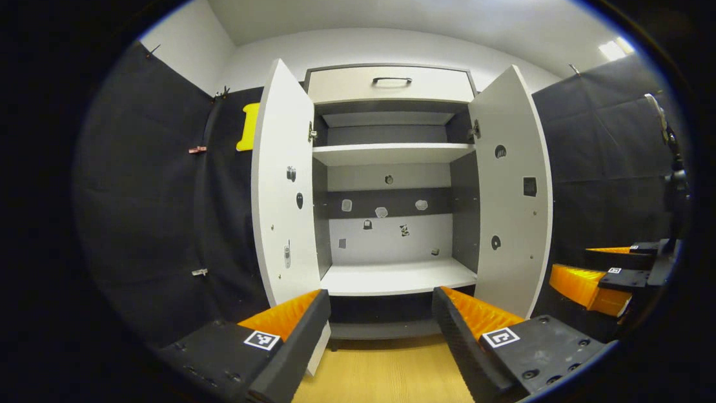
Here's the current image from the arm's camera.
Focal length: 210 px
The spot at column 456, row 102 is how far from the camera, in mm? It's about 485 millimetres away.
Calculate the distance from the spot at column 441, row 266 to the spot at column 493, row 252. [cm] Roughly 29.3 centimetres.
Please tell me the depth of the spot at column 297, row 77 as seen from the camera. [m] Maybe 0.964 metres.
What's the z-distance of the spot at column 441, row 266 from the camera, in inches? The camera is 26.5 inches from the spot at column 441, row 266.
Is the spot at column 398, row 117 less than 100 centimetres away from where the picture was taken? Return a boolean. true
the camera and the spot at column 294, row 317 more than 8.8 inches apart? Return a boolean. false
